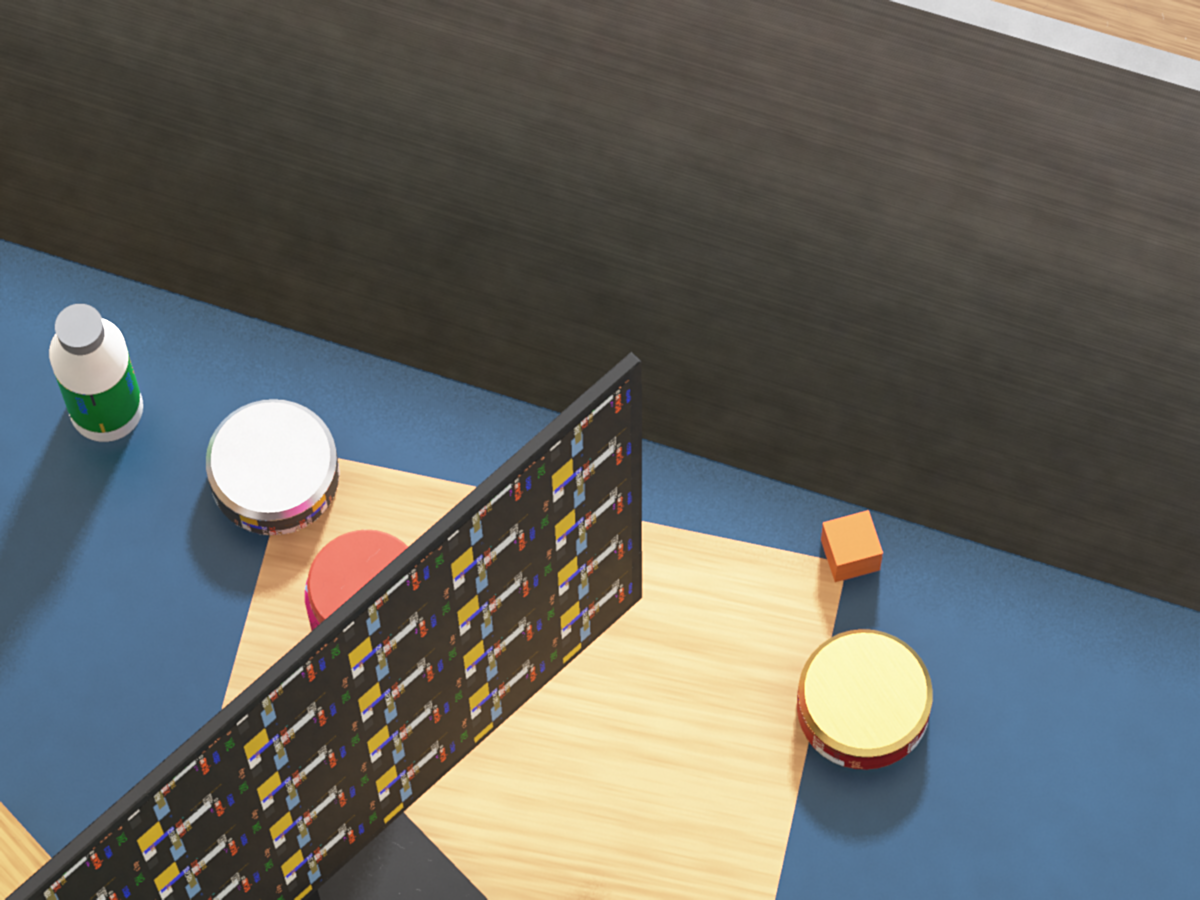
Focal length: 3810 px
**Question:** What's the distance from my viewpoint to the can at (864, 699) in metres? Leave out the unit.
**Answer:** 2.40

**Question:** What is the depth value of the bottle at (95, 374) in metres? Leave out the unit.
**Answer:** 2.43

**Question:** depth of the surface at (651, 822)
(Unit: metres) Leave out the unit.
**Answer:** 2.41

**Question:** Okay, the cube at (851, 546) versus the surface at (1029, 546): which one's closer to the camera?
**Answer:** cube at (851, 546)

